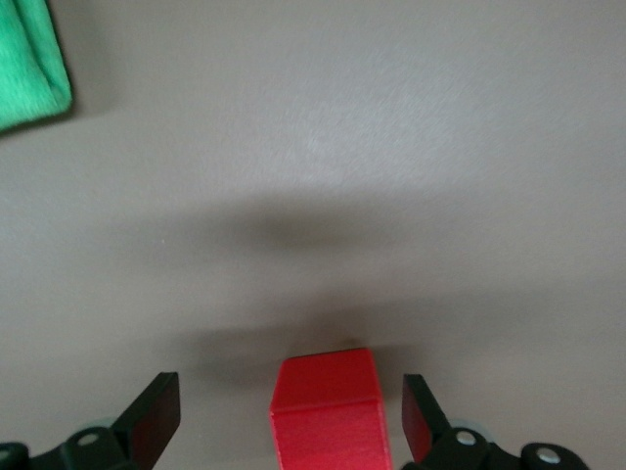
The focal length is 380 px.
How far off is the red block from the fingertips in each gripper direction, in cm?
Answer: 1.5 cm right, 1.2 cm down and 0.3 cm back from the fingertips.
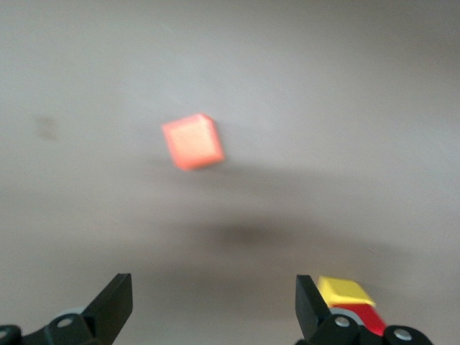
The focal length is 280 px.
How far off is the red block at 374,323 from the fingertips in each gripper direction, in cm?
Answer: 16.6 cm right, 11.2 cm down and 12.9 cm forward from the fingertips.
